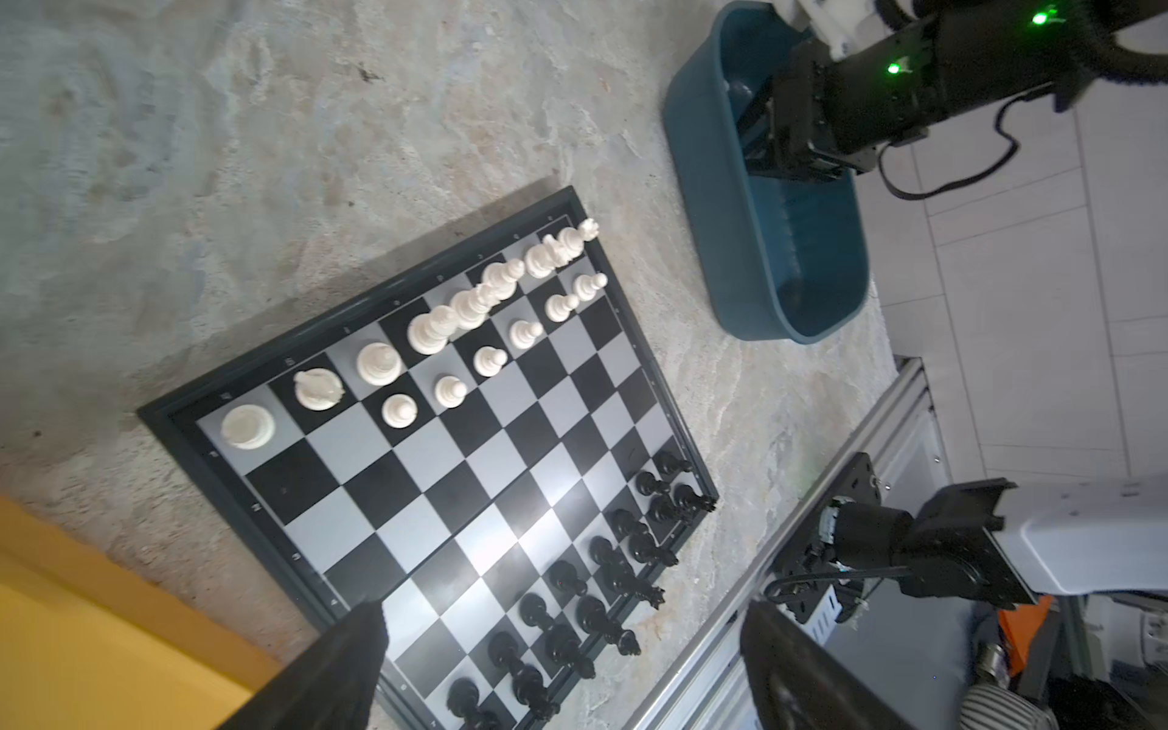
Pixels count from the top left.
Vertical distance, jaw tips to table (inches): 6.4
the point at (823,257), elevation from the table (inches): 1.2
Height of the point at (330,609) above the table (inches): 0.8
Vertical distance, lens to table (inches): 9.7
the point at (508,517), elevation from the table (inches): 0.8
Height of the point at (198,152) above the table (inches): 0.0
